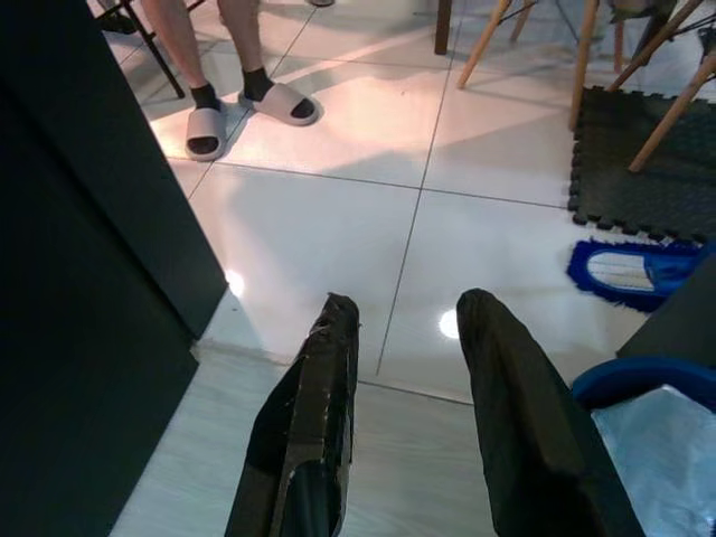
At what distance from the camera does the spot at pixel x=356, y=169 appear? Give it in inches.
Roughly 43.8 in.

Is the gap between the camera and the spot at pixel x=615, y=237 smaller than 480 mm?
no

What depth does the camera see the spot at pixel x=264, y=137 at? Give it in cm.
I'd estimate 119.9 cm.

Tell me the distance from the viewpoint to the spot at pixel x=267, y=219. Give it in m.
I'd say 1.024 m.

